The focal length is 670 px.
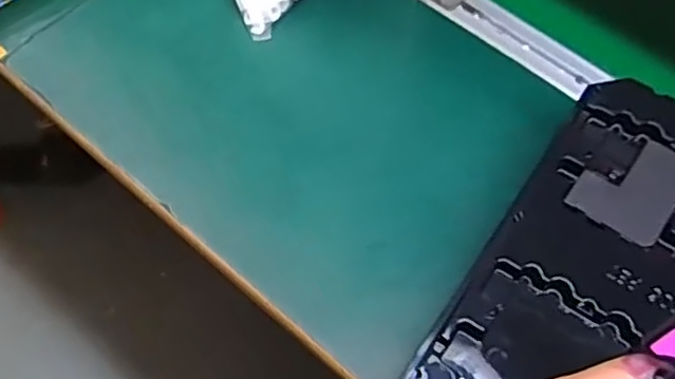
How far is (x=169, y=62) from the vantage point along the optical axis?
568mm

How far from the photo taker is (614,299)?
42.1cm

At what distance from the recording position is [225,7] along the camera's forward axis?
1.918ft

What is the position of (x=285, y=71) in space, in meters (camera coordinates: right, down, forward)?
(-0.047, -0.100, 0.585)

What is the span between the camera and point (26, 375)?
4.094 feet

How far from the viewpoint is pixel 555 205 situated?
453 millimetres

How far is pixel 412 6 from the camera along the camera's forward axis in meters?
0.623

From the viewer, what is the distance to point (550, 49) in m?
0.605

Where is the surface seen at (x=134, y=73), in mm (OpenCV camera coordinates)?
(-174, -97, 565)

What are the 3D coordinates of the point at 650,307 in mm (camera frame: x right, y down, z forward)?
(187, 73, 421)

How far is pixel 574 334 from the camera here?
426 millimetres

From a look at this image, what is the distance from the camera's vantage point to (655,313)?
1.380ft
